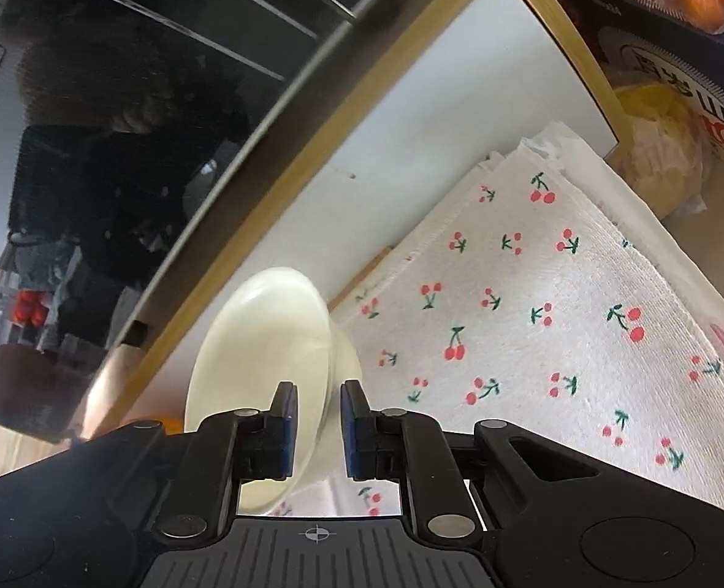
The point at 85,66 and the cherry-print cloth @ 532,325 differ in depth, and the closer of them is the point at 85,66.
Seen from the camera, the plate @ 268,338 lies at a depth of 18.7 centimetres.
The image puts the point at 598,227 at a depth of 17.8 centimetres.
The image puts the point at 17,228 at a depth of 17.7 centimetres.
